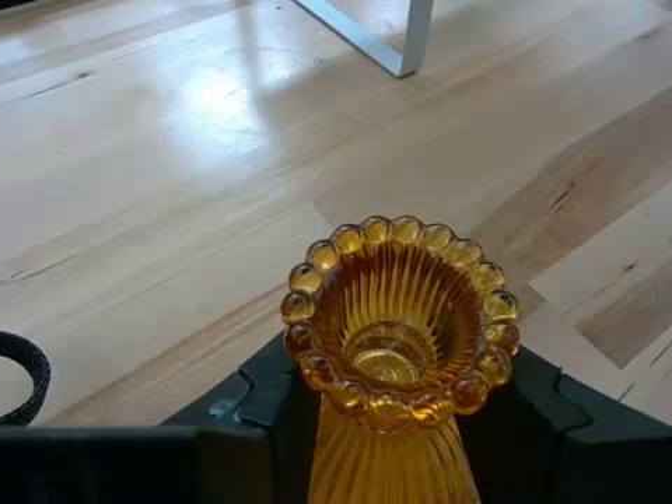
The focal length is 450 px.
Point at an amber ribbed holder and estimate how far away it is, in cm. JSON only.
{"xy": [399, 307], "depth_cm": 9.2}
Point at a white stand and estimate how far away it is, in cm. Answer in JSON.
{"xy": [402, 63], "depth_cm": 25.7}
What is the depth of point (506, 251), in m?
0.196
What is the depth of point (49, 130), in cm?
23.0
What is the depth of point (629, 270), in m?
0.192
